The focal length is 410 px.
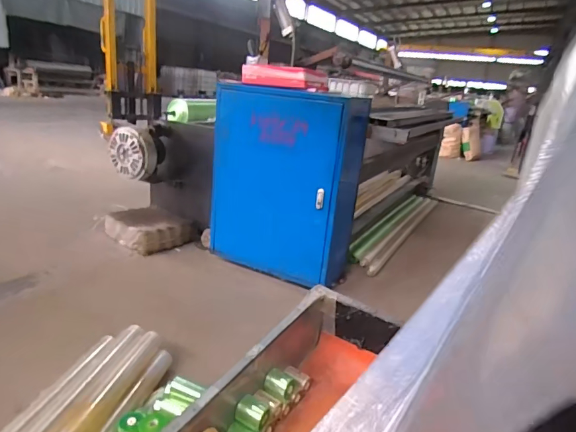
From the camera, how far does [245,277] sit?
2.013m

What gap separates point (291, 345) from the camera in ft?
3.944

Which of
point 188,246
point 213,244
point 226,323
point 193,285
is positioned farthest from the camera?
point 188,246

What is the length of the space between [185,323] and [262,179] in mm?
726

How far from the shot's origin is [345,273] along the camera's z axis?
214.5cm

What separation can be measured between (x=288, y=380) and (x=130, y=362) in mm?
496

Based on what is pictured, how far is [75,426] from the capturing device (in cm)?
99.3

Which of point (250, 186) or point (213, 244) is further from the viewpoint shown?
point (213, 244)

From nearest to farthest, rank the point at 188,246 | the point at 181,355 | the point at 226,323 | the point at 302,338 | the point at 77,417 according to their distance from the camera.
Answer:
the point at 77,417, the point at 302,338, the point at 181,355, the point at 226,323, the point at 188,246

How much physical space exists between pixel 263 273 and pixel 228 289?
21.7cm

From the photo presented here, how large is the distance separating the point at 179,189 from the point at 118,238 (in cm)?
45.4

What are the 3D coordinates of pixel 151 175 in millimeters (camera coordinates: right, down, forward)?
(-763, -228, 2297)

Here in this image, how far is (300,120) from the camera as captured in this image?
1.723 meters

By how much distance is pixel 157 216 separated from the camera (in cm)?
255.4

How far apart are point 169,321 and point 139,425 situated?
0.697 meters

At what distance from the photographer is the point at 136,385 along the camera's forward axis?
1.195 meters

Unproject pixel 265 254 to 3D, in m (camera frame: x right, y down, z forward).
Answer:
(-0.114, 0.193, 2.037)

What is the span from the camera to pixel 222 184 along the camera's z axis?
200.6 cm

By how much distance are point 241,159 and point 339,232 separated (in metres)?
0.569

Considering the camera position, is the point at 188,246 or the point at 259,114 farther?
the point at 188,246

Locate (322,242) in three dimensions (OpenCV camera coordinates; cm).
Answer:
(15.6, 11.7, 183.8)

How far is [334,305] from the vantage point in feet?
4.251

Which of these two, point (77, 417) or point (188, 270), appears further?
point (188, 270)
